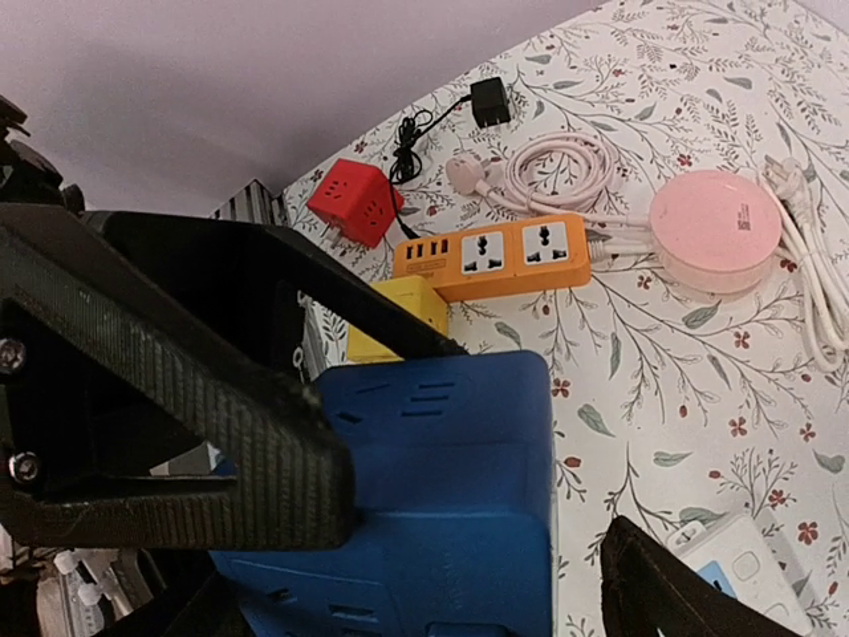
[request] If the wrist camera rolled 180 degrees about its lens axis, on which side of the white power strip near 732,558 would the orange rectangular plastic power strip near 532,255 appear, right or left?
[reply] right
[request] If y coordinates were measured upward from the bottom edge of the photo, which of the white power strip near 732,558 or the orange rectangular plastic power strip near 532,255 would have the larger y?
[reply] the orange rectangular plastic power strip
[request] Does the orange rectangular plastic power strip near 532,255 sit sideways between the white power strip near 732,558 and the image's left edge?
[reply] yes
